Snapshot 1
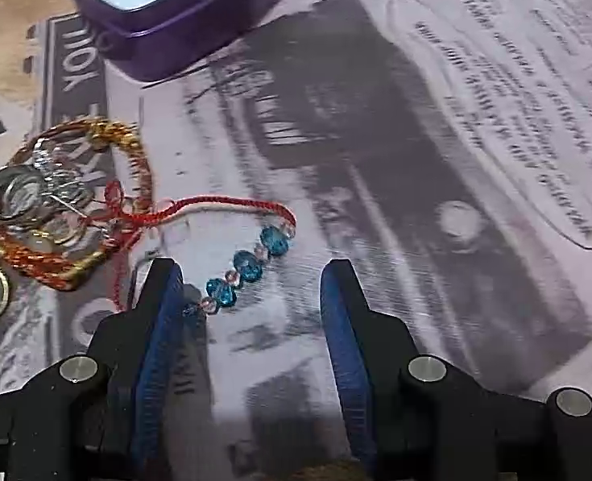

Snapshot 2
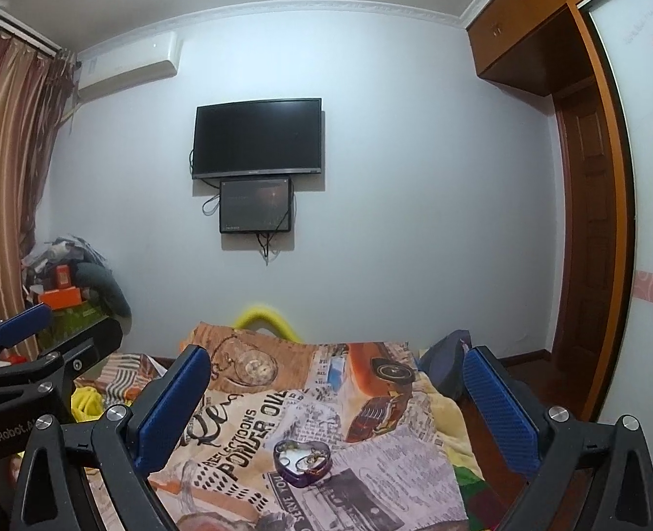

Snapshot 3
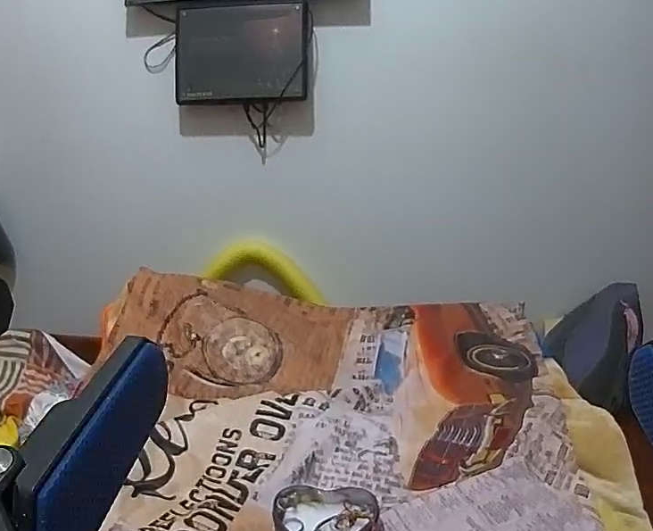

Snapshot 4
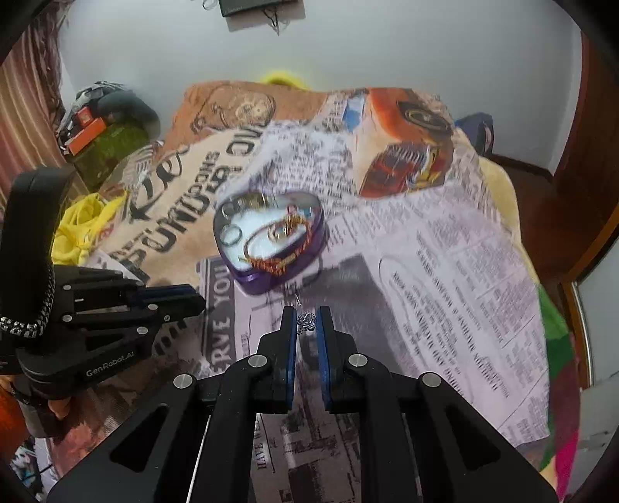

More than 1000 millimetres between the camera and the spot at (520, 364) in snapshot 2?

yes

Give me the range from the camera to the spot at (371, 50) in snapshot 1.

179 millimetres

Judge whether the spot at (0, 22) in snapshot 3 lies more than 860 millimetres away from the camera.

yes

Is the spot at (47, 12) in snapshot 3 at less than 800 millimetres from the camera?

no

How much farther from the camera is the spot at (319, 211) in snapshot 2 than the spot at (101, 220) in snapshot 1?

1498 millimetres

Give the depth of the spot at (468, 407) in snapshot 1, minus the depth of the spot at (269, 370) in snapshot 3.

-782 millimetres

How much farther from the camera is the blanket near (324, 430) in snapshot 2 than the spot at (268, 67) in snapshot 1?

371 millimetres

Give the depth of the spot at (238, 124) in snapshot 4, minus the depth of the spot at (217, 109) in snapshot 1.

300 millimetres

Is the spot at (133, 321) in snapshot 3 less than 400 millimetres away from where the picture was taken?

no

